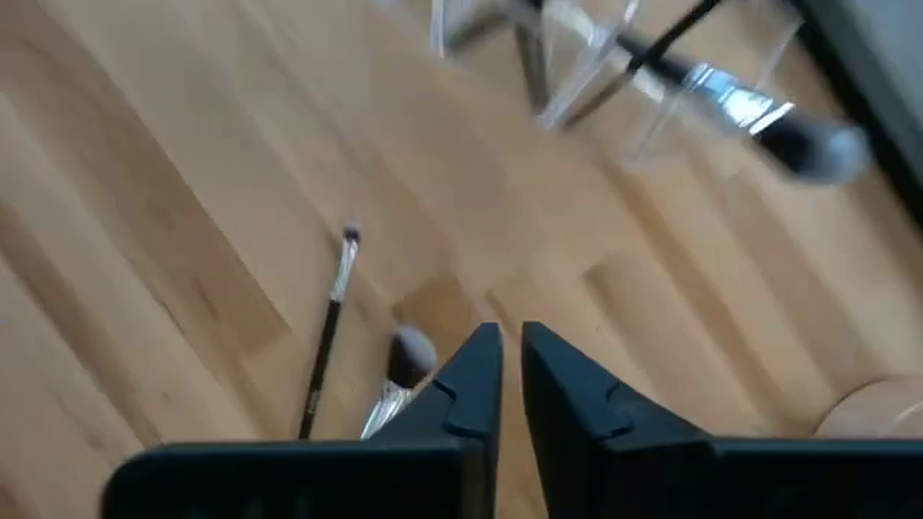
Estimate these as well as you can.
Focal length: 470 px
Prompt: From the wrist cam's point of view, where is the pale-tipped makeup brush at (411, 355) relative to the gripper's aim, horizontally and vertically? Answer in a sentence.
Response: To line the gripper up with the pale-tipped makeup brush at (411, 355), it should move 39 millimeters left and 68 millimeters down.

Prompt: Along the approach axis, how far is the silver ferrule at (739, 107) ahead of the jaws? Answer in a sentence.
Response: Moving straight along its axis, the tool tip reaches the level of the silver ferrule at (739, 107) after 68 millimeters.

Prompt: Tell me how to nudge the arm so it's aiming right at the silver ferrule at (739, 107). Answer in a sentence.
Response: Centering the claw on the silver ferrule at (739, 107) means moving it 79 millimeters right and 49 millimeters up.

